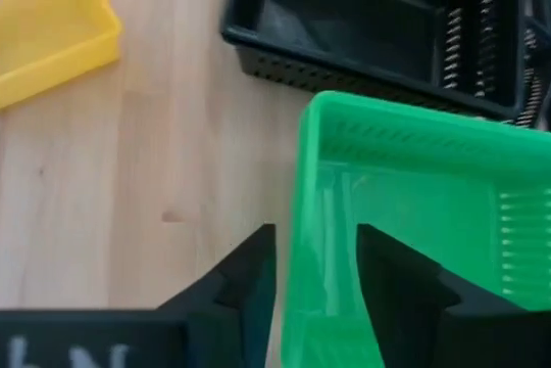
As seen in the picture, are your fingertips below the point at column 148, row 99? yes
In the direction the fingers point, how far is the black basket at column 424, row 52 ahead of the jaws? 347 mm
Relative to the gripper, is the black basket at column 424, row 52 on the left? no
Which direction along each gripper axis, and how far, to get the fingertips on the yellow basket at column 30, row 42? 254 mm left; 71 mm up; 248 mm forward
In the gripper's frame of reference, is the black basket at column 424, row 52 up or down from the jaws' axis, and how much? 63 mm up
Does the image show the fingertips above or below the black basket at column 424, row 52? below
